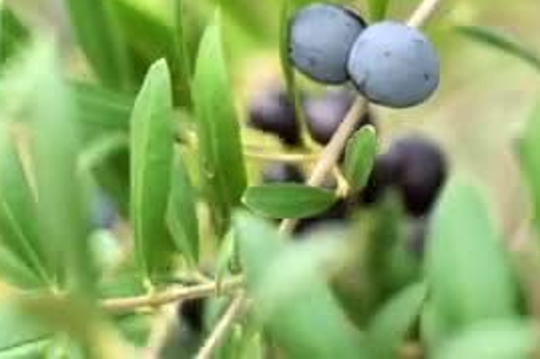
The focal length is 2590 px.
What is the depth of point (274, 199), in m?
0.363
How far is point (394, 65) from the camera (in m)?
0.379
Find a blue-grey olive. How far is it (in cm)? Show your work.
Location: (394, 65)
Edges: (352, 47), (436, 87)
Size in the image = √((436 - 352)² + (87 - 47)²) = 93 px
True size ≈ 1.4 cm
Depth = focal length · true size / size in the image = 2590 · 1.4 / 93 = 39.0 cm
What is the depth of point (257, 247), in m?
0.322
